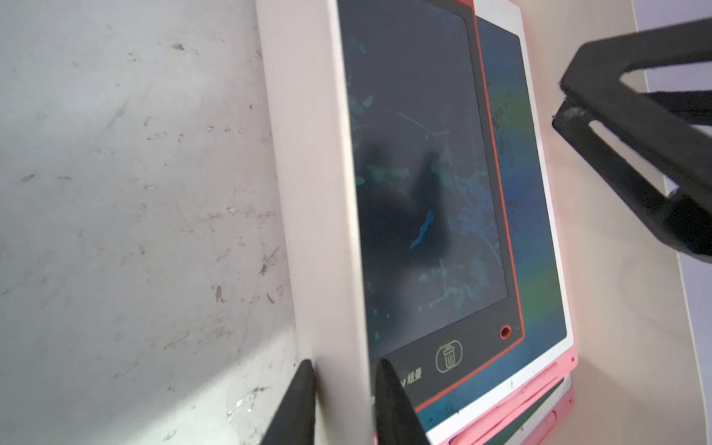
Camera-wise, the spot at pixel (456,426) or the spot at pixel (181,85), which is closer? the spot at pixel (181,85)
Let me know the depth of the spot at pixel (372,274). 0.119 m
is the spot at pixel (128,278) further away than 0.2 m from cam
Write 1 for yes and 0 for no. 0
How far away from the viewer does the spot at pixel (20,59) sit? 0.088 m
Estimate the distance between the camera and the spot at pixel (116,24). 0.102 m
distance from camera to the spot at pixel (156,271)? 0.104 m
